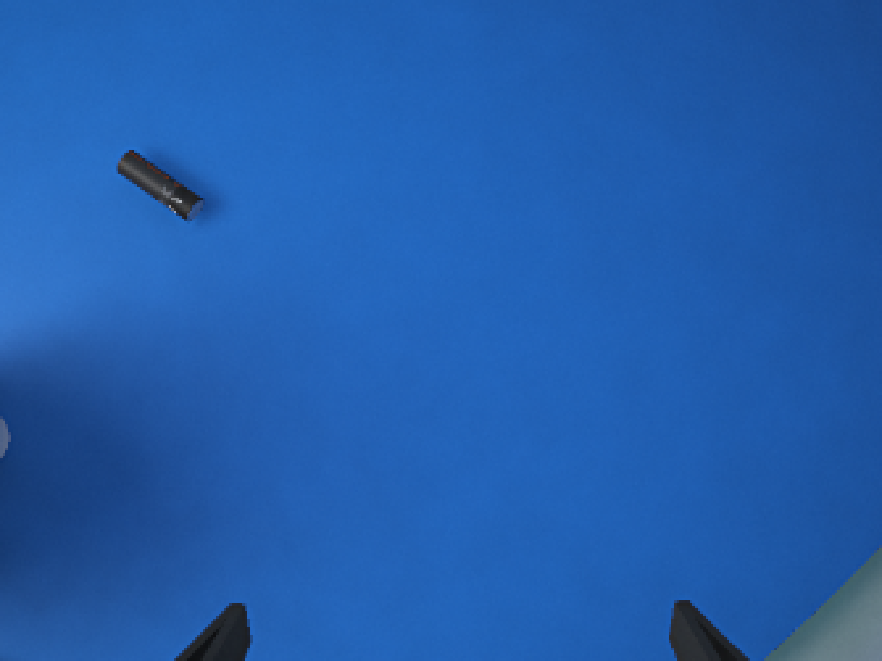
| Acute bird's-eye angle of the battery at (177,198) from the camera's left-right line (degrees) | 34 |
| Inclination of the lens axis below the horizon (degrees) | 75 |
